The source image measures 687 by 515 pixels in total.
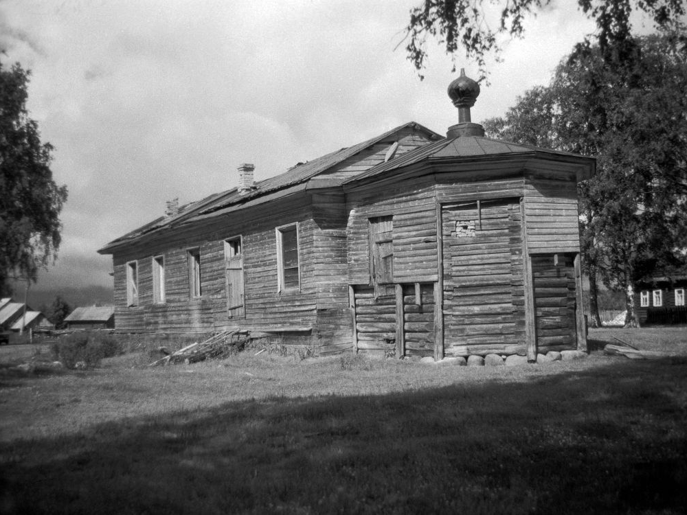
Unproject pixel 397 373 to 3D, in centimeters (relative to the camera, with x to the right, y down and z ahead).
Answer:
(119, 258, 1419)

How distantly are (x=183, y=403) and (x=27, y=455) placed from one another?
410 cm

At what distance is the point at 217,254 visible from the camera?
2271 centimetres

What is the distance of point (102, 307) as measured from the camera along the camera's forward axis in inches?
2567

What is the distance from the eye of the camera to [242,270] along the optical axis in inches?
838

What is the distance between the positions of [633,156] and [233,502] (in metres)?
25.3

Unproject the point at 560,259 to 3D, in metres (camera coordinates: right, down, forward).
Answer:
(5.21, 0.06, 15.43)

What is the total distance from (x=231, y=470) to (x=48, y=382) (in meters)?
6.92

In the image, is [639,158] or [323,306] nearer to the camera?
[323,306]

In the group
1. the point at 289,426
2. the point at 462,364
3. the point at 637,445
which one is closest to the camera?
the point at 637,445

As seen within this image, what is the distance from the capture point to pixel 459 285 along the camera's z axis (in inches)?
614

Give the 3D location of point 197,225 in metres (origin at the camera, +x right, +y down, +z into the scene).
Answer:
(-5.41, -1.18, 23.71)

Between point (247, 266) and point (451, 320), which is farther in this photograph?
point (247, 266)

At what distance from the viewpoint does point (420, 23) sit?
9169 mm

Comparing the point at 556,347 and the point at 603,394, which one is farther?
the point at 556,347

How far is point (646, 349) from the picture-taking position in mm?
15544

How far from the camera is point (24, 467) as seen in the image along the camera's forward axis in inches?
241

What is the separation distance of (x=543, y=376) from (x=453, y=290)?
3.82 meters

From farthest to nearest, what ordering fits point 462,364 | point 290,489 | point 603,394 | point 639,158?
point 639,158, point 462,364, point 603,394, point 290,489

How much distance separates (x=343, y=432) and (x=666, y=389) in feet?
16.9

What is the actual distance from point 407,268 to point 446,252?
1.15 m

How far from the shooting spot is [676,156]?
21382 millimetres

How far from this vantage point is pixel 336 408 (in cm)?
938
